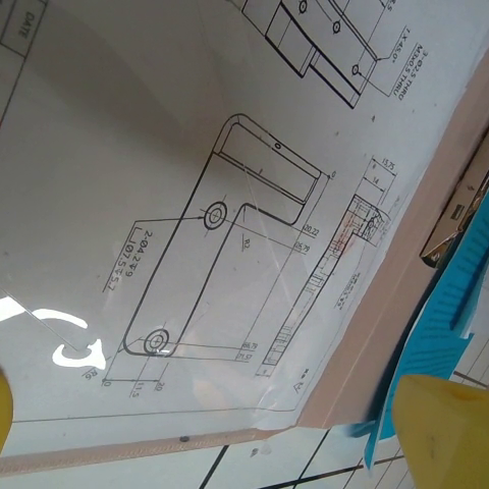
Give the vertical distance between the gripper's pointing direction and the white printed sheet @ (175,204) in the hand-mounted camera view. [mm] Up 37mm
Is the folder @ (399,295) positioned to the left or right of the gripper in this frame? Right
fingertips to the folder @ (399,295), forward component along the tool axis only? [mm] 111mm
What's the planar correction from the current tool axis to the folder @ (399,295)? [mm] Right 108mm / down 46mm
